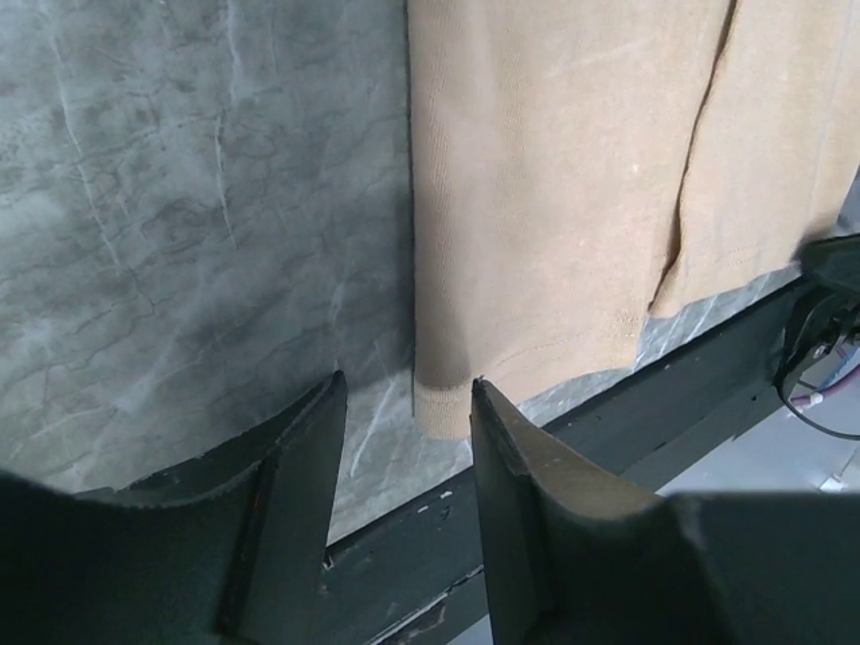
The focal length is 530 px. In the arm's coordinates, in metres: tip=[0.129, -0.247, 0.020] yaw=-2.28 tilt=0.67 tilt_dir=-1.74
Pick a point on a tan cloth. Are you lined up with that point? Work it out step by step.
Tan cloth: at (556, 108)
Spot straight below the gripper: (385, 365)
Error right in the picture ≈ 0.055 m
Error up in the picture ≈ 0.070 m
Picture right, in the arm's axes = (cos(yaw), sin(yaw)) = (cos(-2.28), sin(-2.28)) = (-0.651, -0.759)
Picture up, in the arm's axes = (-sin(yaw), cos(yaw)) = (0.759, -0.651)
Move = error right × picture right + error up × picture up = 0.055 × (-0.651, -0.759) + 0.070 × (0.759, -0.651) = (0.017, -0.087) m
New position = tip + move = (0.129, -0.247) + (0.017, -0.087) = (0.146, -0.334) m
Length of the move = √(0.017² + (-0.087)²) = 0.089 m
Lined up (within 0.02 m)? 0.089 ≥ 0.02, so no
